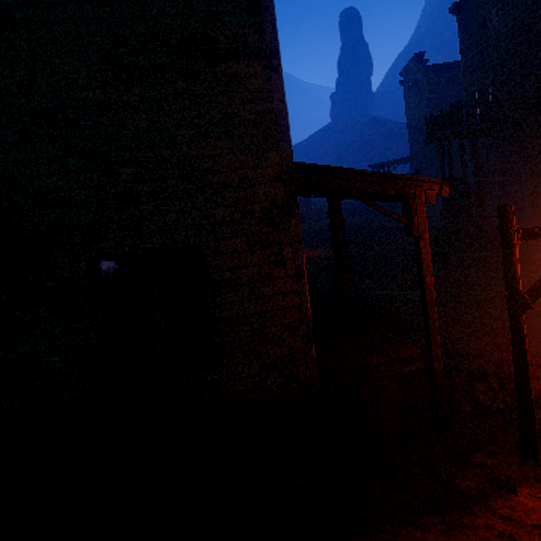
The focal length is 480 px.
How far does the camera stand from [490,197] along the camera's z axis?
24.7 m

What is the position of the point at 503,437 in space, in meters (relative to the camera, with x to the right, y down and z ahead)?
(3.21, 2.21, 7.04)

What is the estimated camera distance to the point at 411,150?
4887 cm

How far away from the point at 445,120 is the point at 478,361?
1298 cm

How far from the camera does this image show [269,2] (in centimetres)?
598

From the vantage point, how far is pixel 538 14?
16346 millimetres

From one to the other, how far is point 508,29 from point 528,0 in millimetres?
2127

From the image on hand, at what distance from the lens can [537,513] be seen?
5.90 metres

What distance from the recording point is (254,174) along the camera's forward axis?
6.37 meters

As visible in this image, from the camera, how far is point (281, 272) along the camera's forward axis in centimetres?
667

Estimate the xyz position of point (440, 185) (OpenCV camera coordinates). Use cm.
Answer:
(251, -130, 700)

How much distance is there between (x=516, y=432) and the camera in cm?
724

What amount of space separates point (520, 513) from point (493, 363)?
419 centimetres

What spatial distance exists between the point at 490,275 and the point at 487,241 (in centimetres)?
283

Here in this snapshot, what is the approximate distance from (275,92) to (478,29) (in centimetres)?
2144

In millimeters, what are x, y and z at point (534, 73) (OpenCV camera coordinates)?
(10078, -7565, 17512)

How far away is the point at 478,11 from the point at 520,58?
543 centimetres

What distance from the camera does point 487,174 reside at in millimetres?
24713
